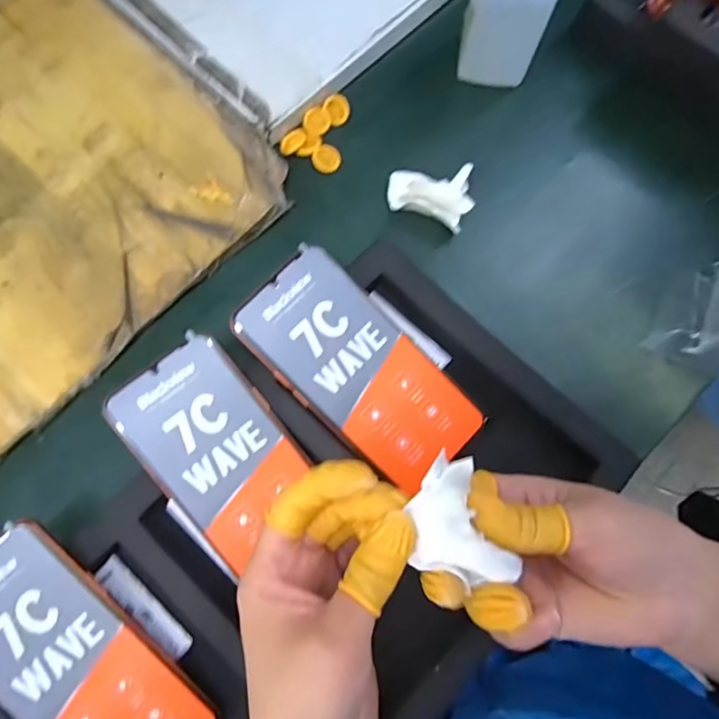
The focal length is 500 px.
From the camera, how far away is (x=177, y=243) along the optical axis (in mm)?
357

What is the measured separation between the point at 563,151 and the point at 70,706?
497mm

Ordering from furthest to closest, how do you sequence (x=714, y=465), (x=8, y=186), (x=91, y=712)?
(x=714, y=465)
(x=8, y=186)
(x=91, y=712)

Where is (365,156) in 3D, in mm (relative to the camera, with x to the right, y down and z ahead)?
(3, -157, 394)

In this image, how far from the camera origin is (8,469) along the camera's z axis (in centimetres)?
32.4

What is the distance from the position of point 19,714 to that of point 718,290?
0.525m

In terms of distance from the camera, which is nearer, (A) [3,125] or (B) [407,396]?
(B) [407,396]

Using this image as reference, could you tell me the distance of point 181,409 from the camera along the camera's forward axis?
293 millimetres

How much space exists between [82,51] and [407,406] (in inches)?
14.90

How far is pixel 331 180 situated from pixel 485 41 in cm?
14.7

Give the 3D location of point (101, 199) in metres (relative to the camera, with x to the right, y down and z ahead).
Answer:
(-0.190, -0.116, 0.364)

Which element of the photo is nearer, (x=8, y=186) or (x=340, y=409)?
(x=340, y=409)

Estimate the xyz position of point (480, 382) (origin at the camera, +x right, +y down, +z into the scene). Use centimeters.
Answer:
(7.9, 1.6, 33.8)

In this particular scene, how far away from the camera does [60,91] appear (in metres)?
0.388

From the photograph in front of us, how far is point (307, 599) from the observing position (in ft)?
0.675

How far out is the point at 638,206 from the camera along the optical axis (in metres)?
0.396

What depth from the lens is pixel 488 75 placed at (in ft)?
1.314

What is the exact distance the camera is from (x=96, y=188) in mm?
366

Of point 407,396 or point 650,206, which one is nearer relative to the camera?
point 407,396

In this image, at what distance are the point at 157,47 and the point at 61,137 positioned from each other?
0.337 feet

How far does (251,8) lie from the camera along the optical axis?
408 millimetres

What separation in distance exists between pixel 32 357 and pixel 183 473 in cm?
14.7

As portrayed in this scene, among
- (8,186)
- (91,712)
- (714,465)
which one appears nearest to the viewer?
(91,712)
